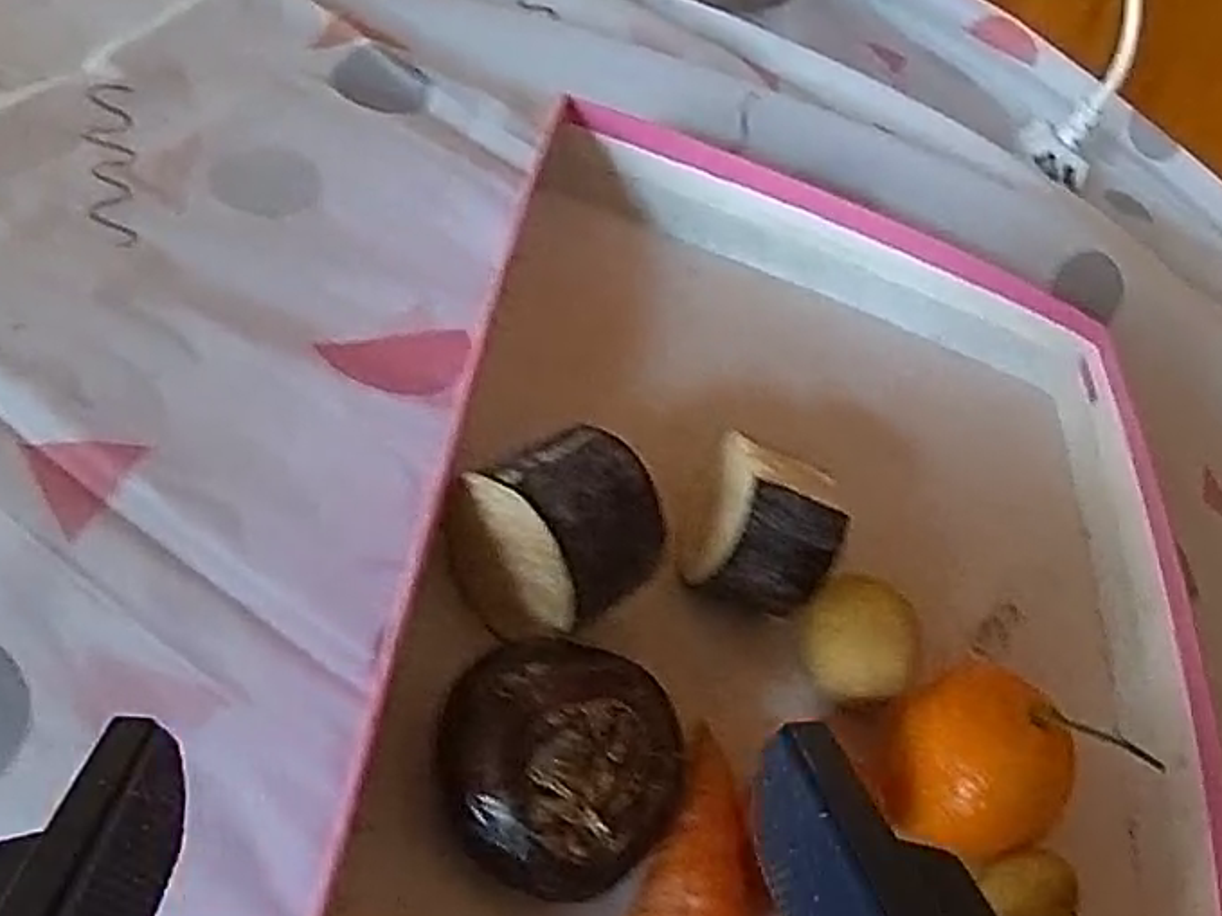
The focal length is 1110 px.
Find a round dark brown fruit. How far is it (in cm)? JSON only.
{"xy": [560, 794], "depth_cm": 16.8}
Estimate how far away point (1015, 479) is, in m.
0.29
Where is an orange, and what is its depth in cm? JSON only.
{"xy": [979, 785], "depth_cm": 18.5}
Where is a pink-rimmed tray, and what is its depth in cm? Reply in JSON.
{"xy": [1177, 614], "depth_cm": 23.4}
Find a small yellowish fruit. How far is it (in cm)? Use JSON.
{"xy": [862, 641], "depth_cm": 20.9}
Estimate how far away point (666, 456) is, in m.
0.25
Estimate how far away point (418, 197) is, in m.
0.30
